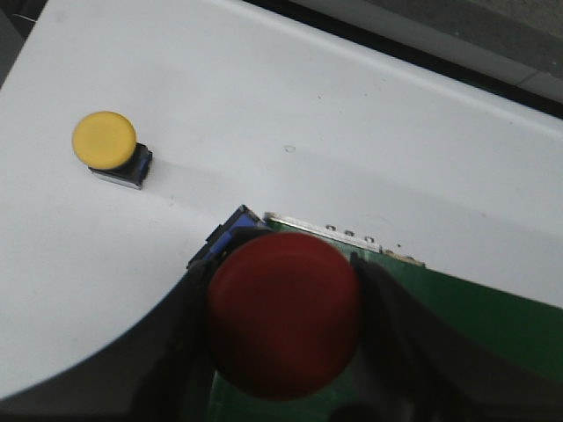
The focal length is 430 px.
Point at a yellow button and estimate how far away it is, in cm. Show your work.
Location: (104, 138)
Edge pixels: (104, 112), (104, 169)
Apparent size = 169 - 112 = 57 px
True size ≈ 3.7 cm
Depth = focal length * true size / apparent size = 430 * 3.7 / 57 = 27.9 cm
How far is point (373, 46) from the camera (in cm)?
39.6
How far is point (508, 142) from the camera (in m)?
0.398
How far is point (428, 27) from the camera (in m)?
0.350
